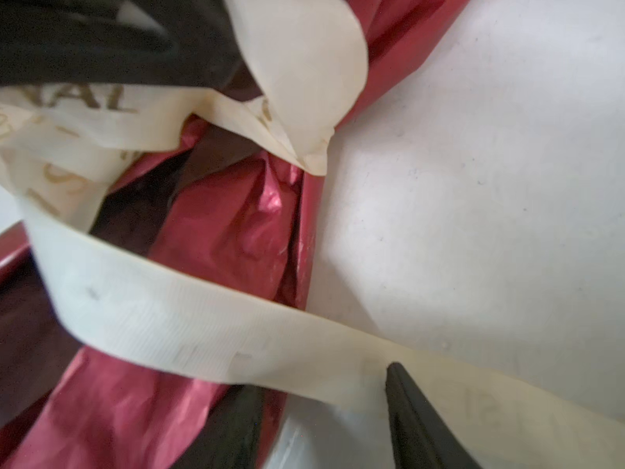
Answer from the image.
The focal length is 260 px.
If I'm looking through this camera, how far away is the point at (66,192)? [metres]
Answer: 0.076 m.
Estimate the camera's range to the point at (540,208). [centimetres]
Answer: 10.0 cm.
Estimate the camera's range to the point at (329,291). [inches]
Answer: 4.3 in.
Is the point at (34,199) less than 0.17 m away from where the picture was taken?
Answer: Yes.
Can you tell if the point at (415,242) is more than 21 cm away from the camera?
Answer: No.
